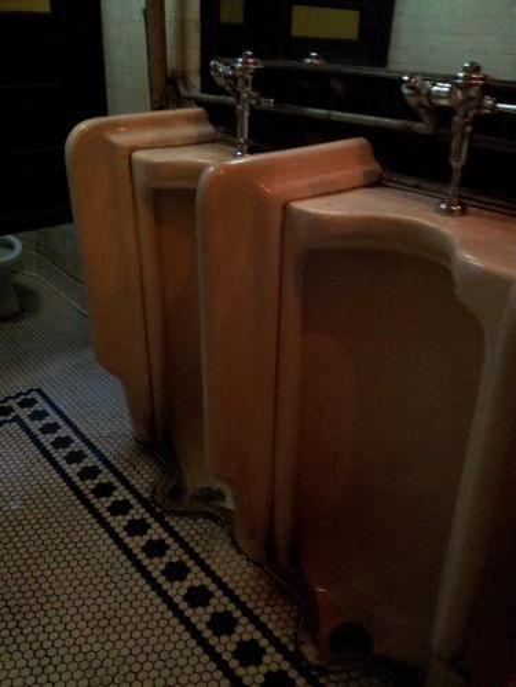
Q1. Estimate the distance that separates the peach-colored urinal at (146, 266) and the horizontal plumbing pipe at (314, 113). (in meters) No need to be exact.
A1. 0.58

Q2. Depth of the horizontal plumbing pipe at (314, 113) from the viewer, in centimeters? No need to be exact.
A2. 211

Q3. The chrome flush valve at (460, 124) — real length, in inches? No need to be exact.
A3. 11

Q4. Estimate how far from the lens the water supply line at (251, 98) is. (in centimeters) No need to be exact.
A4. 210

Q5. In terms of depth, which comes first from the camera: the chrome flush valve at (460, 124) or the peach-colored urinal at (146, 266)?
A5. chrome flush valve

